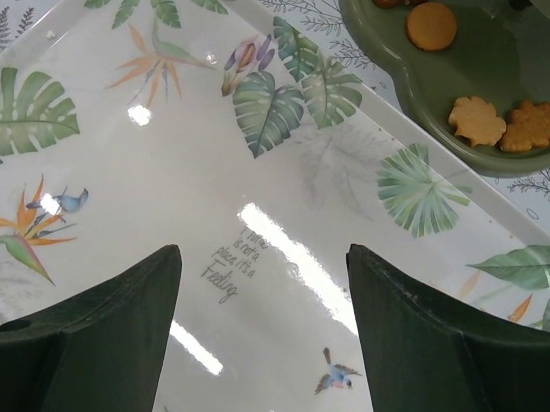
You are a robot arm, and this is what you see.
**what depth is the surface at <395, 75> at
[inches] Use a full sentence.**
Seen from the camera, the surface at <395, 75> lies at a depth of 12.3 inches.

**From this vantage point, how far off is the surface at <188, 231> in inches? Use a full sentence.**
The surface at <188, 231> appears at a camera distance of 11.1 inches.

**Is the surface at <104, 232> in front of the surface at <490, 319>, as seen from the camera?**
No.

